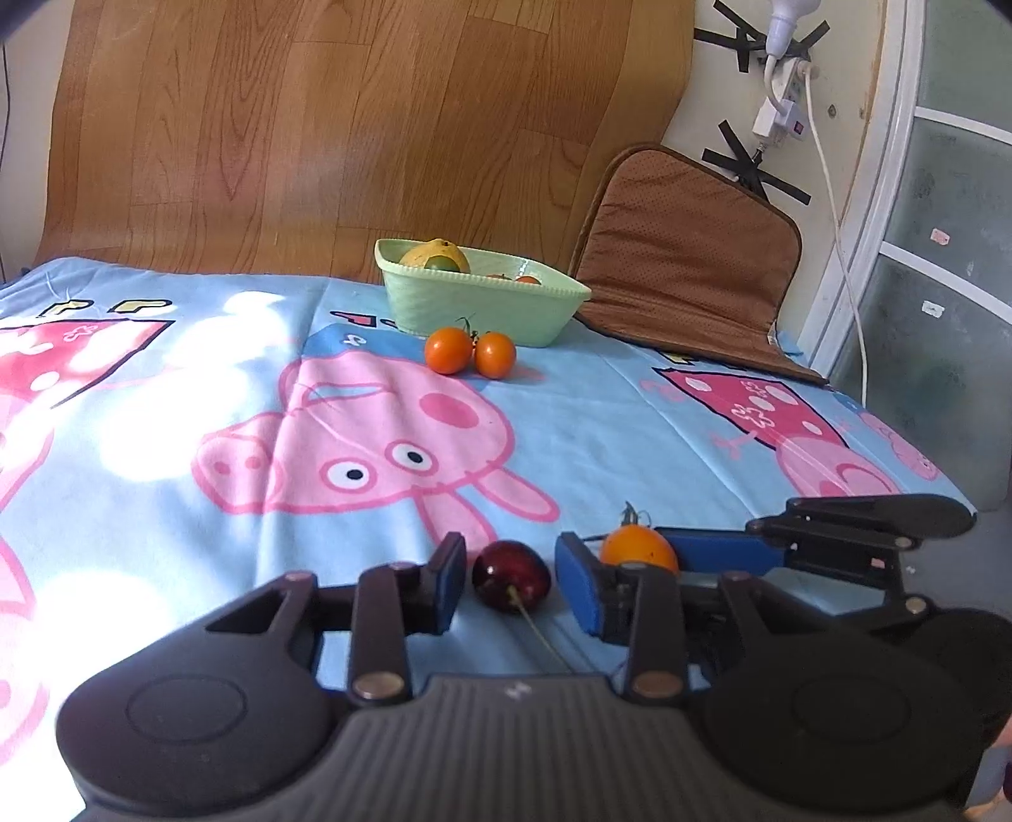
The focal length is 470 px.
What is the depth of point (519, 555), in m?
0.150
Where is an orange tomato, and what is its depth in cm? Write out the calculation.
Location: (493, 352)
Opposite edges: (495, 332), (495, 379)
Apparent span = 379 - 332 = 47 px
Real span ≈ 3.0 cm
Distance = focal length * real span / apparent span = 470 * 3.0 / 47 = 30.0 cm
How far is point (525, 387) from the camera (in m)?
0.305
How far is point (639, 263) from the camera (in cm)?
56.3
